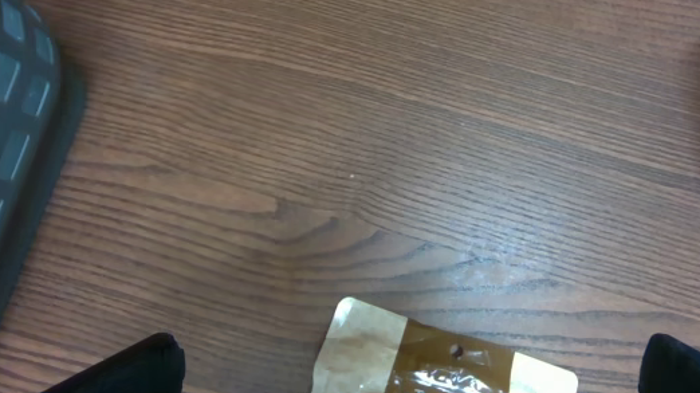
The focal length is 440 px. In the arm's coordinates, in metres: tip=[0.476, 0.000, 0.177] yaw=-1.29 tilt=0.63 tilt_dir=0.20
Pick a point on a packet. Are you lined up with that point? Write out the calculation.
Packet: at (420, 385)
Going straight down, the gripper lands at: (384, 307)
Gap right in the picture ≈ 0.021 m
Gap up in the picture ≈ -0.043 m
Picture right, in the arm's axes = (cos(yaw), sin(yaw)) = (cos(-1.29), sin(-1.29)) = (0.277, -0.961)
Picture up, in the arm's axes = (-sin(yaw), cos(yaw)) = (0.961, 0.277)
Move = gap right * picture right + gap up * picture up = 0.021 * (0.277, -0.961) + (-0.043) * (0.961, 0.277) = (-0.036, -0.032) m
New position = tip + move = (0.476, 0.000) + (-0.036, -0.032) = (0.440, -0.032) m
Length of the move = sqrt((-0.036)^2 + (-0.032)^2) = 0.048 m
Lined up (within 0.02 m)? 0.048 >= 0.02, so no
